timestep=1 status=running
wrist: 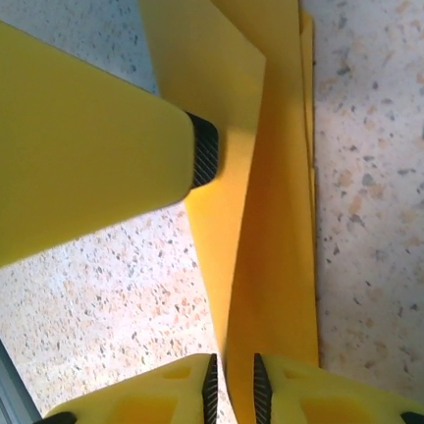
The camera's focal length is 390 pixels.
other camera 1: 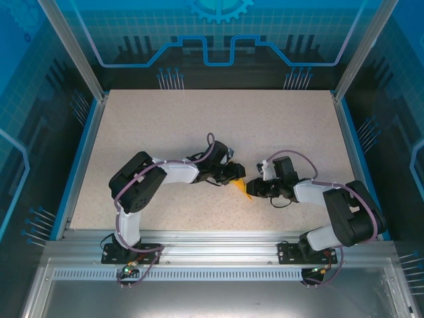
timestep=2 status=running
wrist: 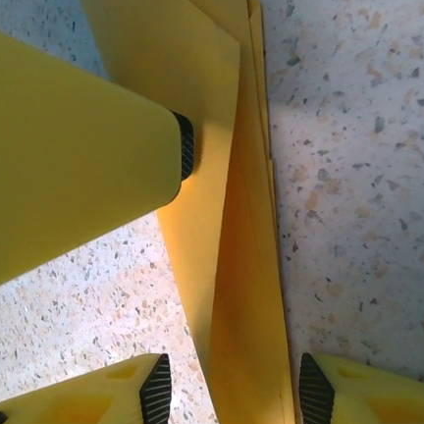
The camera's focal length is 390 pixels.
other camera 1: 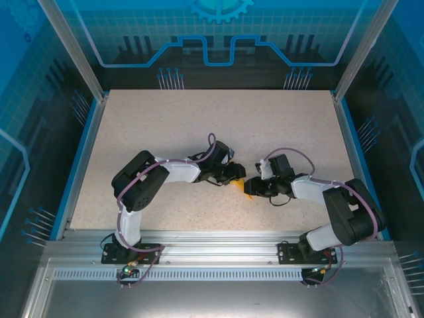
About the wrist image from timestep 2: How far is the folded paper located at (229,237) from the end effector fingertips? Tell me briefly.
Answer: Roughly 1.3 in.
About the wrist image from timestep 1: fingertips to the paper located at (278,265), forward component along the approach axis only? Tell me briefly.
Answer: 0.9 in more.
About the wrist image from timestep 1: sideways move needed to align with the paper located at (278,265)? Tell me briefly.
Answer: About 0.5 in to the right, I think.
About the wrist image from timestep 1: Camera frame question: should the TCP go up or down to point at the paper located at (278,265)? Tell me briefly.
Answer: Go up.
